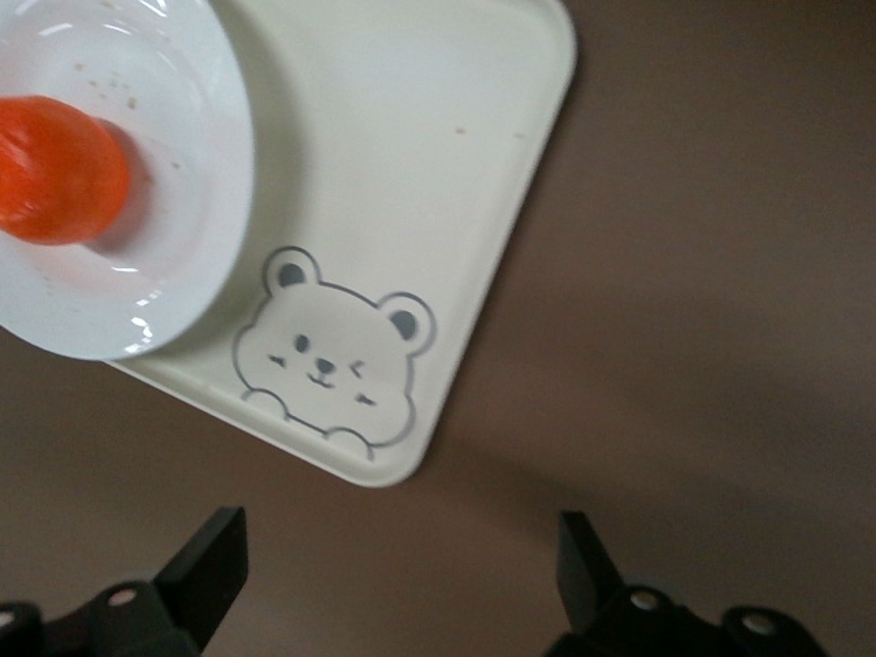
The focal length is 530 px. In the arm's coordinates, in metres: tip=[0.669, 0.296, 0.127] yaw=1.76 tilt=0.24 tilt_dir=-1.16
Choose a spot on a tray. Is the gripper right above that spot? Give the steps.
Tray: at (405, 112)
Going straight down, the gripper lands at: (474, 403)
Error right in the picture ≈ -0.033 m
Error up in the picture ≈ 0.149 m
Picture right, in the arm's axes = (cos(yaw), sin(yaw)) = (cos(1.76), sin(1.76)) = (-0.188, 0.982)
Picture up, in the arm's axes = (-sin(yaw), cos(yaw)) = (-0.982, -0.188)
Move = error right × picture right + error up × picture up = -0.033 × (-0.188, 0.982) + 0.149 × (-0.982, -0.188) = (-0.140, -0.060) m
New position = tip + move = (0.669, 0.296) + (-0.140, -0.060) = (0.529, 0.236) m
Length of the move = √((-0.140)² + (-0.060)²) = 0.152 m
Lined up (within 0.02 m)? 0.152 ≥ 0.02, so no
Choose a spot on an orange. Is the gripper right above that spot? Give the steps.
Orange: at (65, 178)
Going straight down, the gripper lands at: (474, 403)
Error right in the picture ≈ -0.195 m
Error up in the picture ≈ 0.120 m
Picture right, in the arm's axes = (cos(yaw), sin(yaw)) = (cos(1.76), sin(1.76)) = (-0.188, 0.982)
Picture up, in the arm's axes = (-sin(yaw), cos(yaw)) = (-0.982, -0.188)
Move = error right × picture right + error up × picture up = -0.195 × (-0.188, 0.982) + 0.120 × (-0.982, -0.188) = (-0.081, -0.214) m
New position = tip + move = (0.669, 0.296) + (-0.081, -0.214) = (0.588, 0.082) m
Length of the move = √((-0.081)² + (-0.214)²) = 0.229 m
Lined up (within 0.02 m)? 0.229 ≥ 0.02, so no
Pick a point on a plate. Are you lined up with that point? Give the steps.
Plate: at (144, 65)
Going straight down, the gripper lands at: (474, 403)
Error right in the picture ≈ -0.183 m
Error up in the picture ≈ 0.185 m
Picture right, in the arm's axes = (cos(yaw), sin(yaw)) = (cos(1.76), sin(1.76)) = (-0.188, 0.982)
Picture up, in the arm's axes = (-sin(yaw), cos(yaw)) = (-0.982, -0.188)
Move = error right × picture right + error up × picture up = -0.183 × (-0.188, 0.982) + 0.185 × (-0.982, -0.188) = (-0.147, -0.214) m
New position = tip + move = (0.669, 0.296) + (-0.147, -0.214) = (0.522, 0.082) m
Length of the move = √((-0.147)² + (-0.214)²) = 0.260 m
Lined up (within 0.02 m)? 0.260 ≥ 0.02, so no
